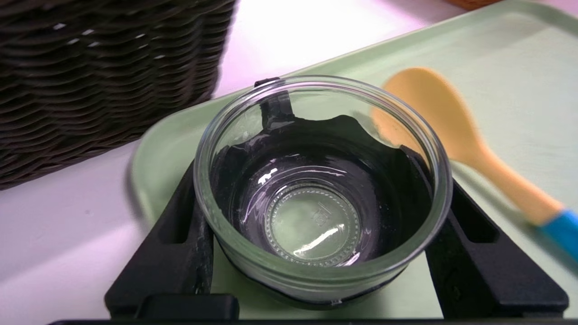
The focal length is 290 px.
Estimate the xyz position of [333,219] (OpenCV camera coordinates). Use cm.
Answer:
(1.9, 2.4, 11.9)

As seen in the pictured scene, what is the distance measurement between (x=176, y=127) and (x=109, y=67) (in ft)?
0.172

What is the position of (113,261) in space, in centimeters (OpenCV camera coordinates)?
(-7.4, 4.3, 12.4)

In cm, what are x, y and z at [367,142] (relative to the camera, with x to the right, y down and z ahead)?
(3.3, -0.7, 11.7)

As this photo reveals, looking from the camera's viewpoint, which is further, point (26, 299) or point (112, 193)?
point (112, 193)

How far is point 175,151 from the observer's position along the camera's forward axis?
0.510 feet

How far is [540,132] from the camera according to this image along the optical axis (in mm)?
187

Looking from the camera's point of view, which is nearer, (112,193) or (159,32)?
(159,32)

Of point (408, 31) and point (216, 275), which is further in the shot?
point (408, 31)

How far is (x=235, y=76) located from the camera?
20.5cm

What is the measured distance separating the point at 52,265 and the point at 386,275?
0.438 ft

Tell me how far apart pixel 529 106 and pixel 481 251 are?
188mm

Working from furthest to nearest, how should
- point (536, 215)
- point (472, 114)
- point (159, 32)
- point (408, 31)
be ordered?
point (408, 31) > point (472, 114) > point (536, 215) > point (159, 32)

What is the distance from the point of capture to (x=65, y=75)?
0.102m

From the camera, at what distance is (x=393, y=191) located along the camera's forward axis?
109mm

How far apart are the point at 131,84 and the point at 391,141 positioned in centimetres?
11.0

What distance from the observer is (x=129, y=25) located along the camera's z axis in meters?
0.093

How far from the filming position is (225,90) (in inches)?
7.68

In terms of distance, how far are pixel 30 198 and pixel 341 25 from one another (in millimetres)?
252

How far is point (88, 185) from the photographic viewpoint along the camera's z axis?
5.68 inches

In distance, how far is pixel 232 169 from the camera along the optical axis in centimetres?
11.1

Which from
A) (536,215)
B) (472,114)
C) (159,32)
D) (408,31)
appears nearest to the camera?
(159,32)
